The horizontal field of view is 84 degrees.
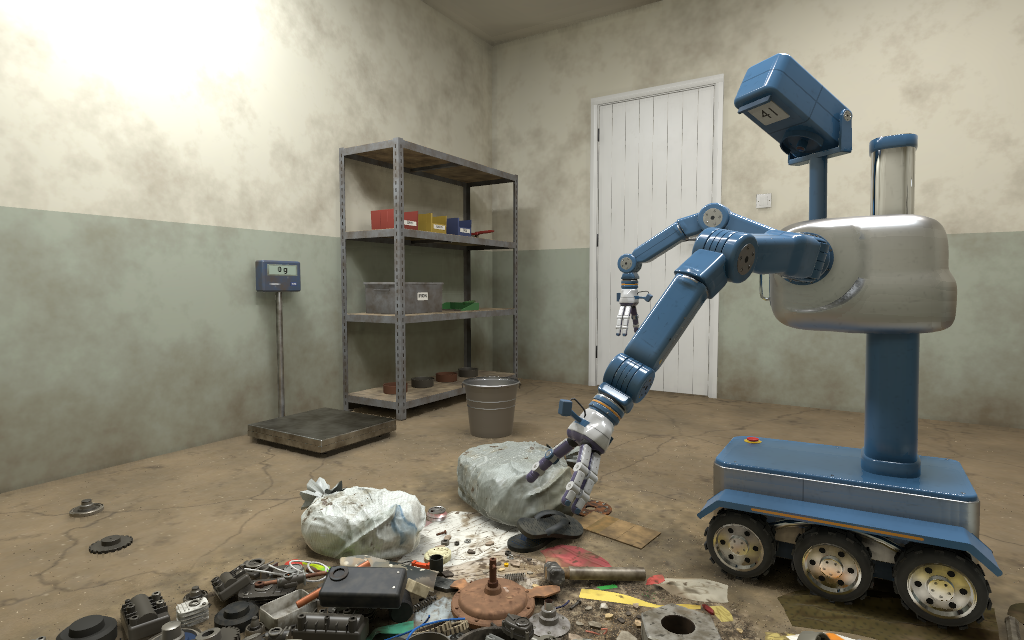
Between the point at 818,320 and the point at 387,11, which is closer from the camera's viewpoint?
the point at 818,320

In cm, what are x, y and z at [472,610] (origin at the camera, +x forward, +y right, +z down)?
(121.3, -8.5, 62.2)

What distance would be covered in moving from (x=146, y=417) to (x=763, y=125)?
2.54m

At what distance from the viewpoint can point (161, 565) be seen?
147.2cm

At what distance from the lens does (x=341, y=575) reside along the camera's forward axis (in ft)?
3.95

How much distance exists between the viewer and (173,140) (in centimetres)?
243.6

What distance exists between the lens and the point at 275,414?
290.3 centimetres

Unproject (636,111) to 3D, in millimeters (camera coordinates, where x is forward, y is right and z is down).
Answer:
(3859, 848, -1419)

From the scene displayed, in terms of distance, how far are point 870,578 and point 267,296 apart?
2660 mm

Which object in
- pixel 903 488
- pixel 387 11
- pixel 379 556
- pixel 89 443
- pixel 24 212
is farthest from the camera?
pixel 387 11

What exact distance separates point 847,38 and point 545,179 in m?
2.02

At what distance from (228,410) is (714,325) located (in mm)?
2841

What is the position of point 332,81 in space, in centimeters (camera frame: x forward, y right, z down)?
(314.2, -99.5, -132.2)

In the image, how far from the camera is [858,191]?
10.512 feet

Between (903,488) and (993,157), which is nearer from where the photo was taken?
(903,488)

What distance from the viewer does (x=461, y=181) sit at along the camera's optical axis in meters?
4.14

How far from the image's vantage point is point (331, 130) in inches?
123.89

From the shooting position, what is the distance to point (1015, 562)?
1.49 m

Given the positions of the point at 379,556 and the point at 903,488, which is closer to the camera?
the point at 903,488

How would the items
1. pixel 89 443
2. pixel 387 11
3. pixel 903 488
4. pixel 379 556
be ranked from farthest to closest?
pixel 387 11
pixel 89 443
pixel 379 556
pixel 903 488

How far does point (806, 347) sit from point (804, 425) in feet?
2.05

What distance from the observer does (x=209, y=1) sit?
2.55m

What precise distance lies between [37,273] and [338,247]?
4.582ft
